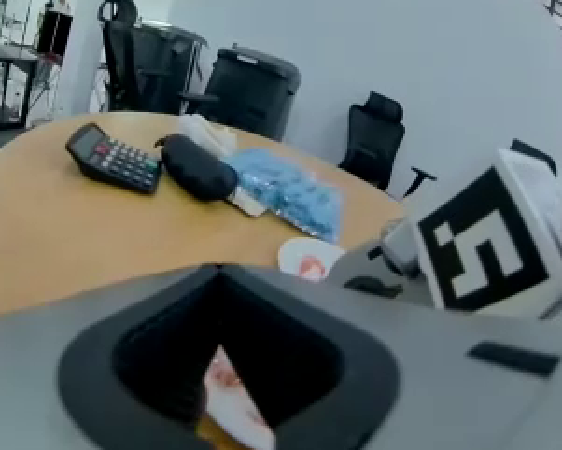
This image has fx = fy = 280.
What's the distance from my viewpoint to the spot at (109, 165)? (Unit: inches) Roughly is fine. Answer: 14 in
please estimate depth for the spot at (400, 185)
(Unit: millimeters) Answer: 2317 mm
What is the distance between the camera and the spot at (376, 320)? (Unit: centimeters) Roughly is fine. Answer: 8 cm
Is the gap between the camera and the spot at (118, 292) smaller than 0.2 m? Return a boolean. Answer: True
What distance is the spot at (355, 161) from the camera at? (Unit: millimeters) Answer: 2013 mm
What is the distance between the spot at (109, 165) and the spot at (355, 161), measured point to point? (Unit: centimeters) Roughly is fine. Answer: 188 cm
